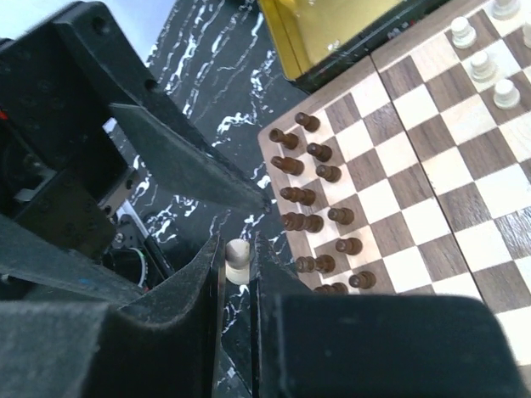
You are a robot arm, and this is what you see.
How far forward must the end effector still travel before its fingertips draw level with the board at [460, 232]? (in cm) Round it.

Close to 7 centimeters.

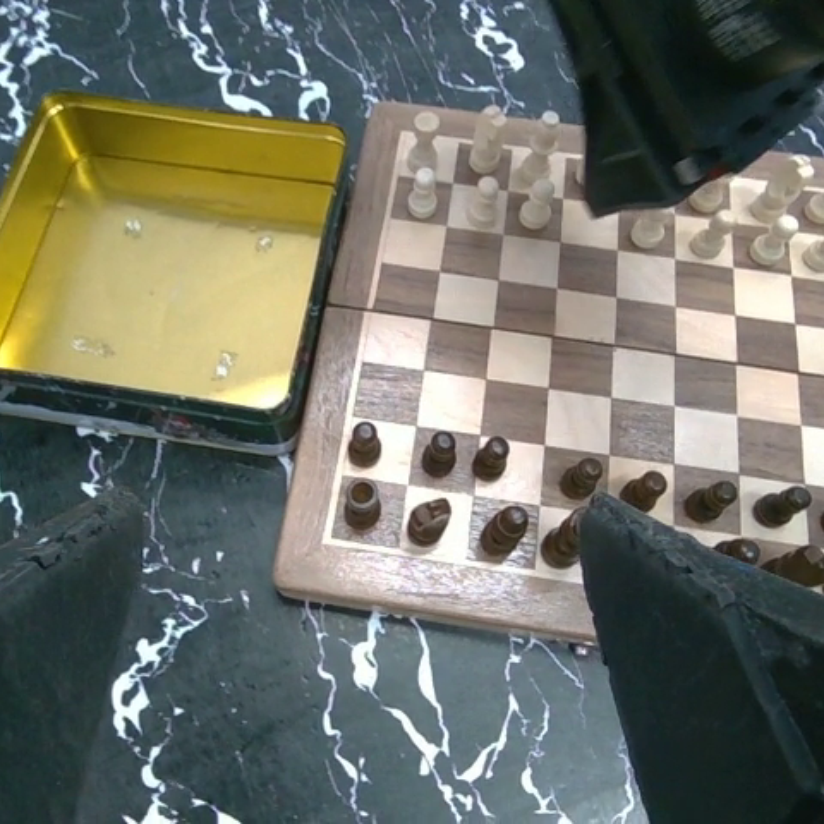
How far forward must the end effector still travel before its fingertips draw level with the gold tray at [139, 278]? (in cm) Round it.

Close to 24 centimeters.

